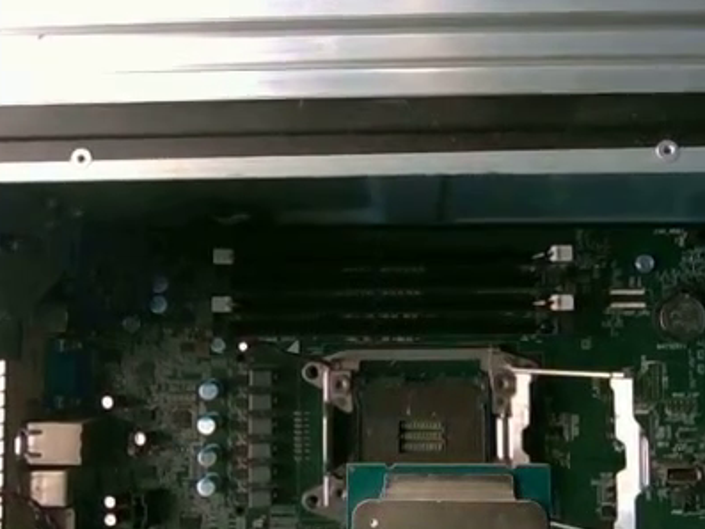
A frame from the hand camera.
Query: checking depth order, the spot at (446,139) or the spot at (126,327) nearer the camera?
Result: The spot at (446,139).
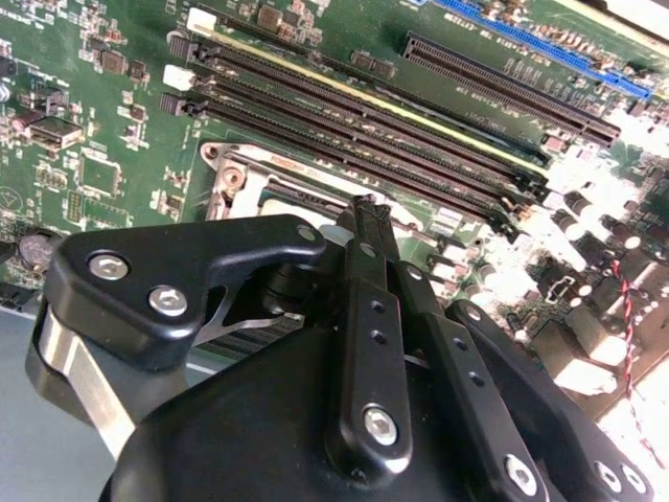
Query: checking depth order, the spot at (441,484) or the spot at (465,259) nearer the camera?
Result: The spot at (441,484).
